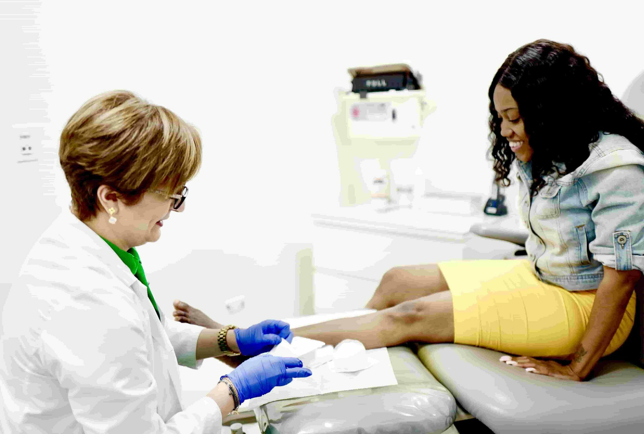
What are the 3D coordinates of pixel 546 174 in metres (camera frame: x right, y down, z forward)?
(0.60, -0.11, 1.30)

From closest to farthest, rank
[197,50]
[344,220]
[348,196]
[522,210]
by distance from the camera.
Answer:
[522,210] → [197,50] → [344,220] → [348,196]

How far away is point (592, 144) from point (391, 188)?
1590mm

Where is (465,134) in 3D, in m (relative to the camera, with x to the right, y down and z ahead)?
(0.75, -0.43, 2.55)

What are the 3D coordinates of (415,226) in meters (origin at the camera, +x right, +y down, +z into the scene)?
(0.43, 0.04, 2.20)

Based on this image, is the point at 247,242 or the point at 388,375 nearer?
the point at 388,375

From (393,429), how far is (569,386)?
1.50 feet

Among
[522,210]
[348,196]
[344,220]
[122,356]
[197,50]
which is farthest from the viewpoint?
[348,196]

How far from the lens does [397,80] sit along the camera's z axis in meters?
2.43

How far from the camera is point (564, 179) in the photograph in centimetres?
124

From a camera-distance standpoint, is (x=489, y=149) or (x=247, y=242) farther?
(x=247, y=242)

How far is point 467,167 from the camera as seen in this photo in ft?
8.44

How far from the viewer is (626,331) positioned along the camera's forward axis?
4.17 ft

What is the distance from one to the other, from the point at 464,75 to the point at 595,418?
73.6 inches

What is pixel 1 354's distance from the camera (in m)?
0.85

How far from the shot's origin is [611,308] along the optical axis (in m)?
1.17

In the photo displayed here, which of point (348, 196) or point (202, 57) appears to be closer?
point (202, 57)

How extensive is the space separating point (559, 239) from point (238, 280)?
1.55 m

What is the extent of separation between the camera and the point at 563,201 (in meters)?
1.27

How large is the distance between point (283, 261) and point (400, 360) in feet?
4.68

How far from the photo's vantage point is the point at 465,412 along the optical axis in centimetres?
116

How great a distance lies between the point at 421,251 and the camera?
2.21 metres

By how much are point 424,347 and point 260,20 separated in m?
1.71
